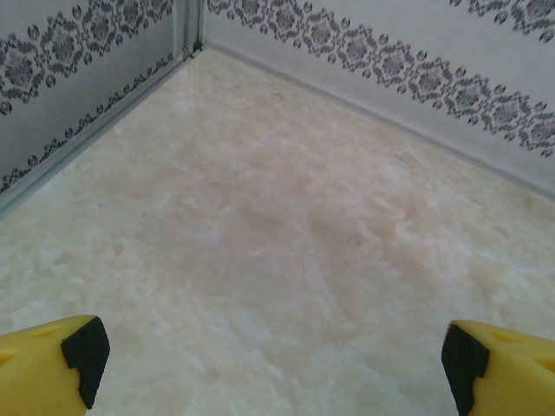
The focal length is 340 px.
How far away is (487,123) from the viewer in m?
0.52

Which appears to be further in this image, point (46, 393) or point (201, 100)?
point (201, 100)

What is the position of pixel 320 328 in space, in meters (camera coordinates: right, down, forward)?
(0.047, 0.112, 0.327)

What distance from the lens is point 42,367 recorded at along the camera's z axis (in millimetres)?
70

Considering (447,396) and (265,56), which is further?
(265,56)

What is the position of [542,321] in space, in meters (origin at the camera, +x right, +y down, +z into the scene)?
(0.308, 0.126, 0.384)

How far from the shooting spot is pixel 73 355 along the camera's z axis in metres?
0.08

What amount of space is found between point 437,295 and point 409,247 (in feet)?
0.20

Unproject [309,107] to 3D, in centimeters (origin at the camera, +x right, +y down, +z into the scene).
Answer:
(5.7, -15.8, 52.2)

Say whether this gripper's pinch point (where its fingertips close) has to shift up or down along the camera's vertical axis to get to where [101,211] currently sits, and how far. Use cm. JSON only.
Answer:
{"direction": "up", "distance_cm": 3.4}

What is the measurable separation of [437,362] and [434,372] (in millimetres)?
12

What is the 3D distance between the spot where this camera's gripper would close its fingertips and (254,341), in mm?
229

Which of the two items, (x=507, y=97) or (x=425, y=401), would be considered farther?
(x=507, y=97)

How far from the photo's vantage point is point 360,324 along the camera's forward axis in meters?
0.34

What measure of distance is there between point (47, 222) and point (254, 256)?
206 millimetres

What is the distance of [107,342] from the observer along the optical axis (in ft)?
0.32

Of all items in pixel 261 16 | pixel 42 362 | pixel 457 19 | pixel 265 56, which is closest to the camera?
pixel 42 362

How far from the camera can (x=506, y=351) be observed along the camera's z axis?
0.07 metres

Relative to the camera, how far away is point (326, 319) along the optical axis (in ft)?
1.09

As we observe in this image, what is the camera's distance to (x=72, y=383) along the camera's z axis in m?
0.08

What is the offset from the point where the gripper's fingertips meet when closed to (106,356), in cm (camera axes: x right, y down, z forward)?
(-4.8, 0.7, 0.2)

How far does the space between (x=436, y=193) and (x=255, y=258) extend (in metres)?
0.28

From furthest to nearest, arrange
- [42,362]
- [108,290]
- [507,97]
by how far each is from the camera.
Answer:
[507,97] > [108,290] > [42,362]

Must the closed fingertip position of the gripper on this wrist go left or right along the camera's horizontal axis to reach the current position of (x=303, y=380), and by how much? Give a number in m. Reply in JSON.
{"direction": "right", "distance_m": 0.027}

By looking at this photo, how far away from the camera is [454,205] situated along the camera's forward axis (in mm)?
464

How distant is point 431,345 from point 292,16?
19.08 inches

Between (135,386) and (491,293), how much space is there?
1.266 ft
